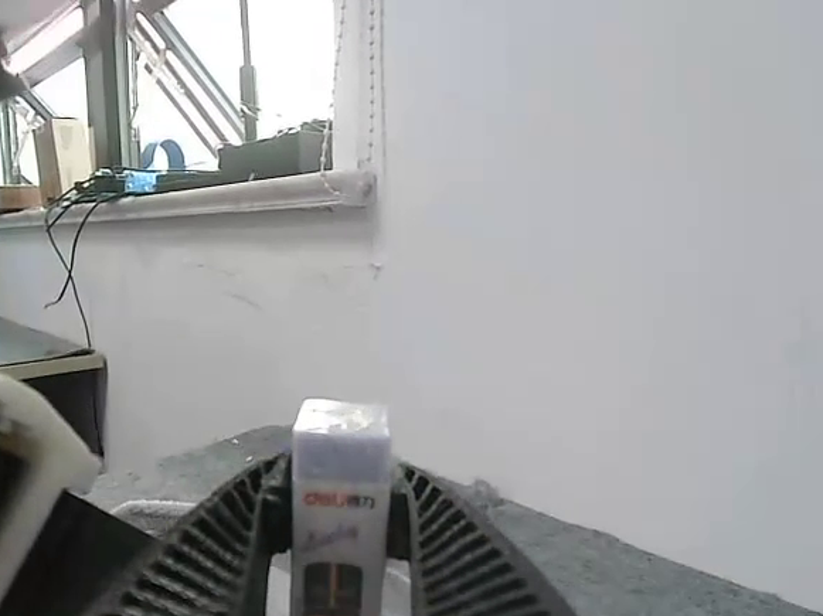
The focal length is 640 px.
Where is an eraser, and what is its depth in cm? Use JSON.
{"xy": [337, 524], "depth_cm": 11.6}
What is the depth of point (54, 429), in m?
0.098
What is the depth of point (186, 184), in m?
0.883
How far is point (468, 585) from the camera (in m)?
0.092
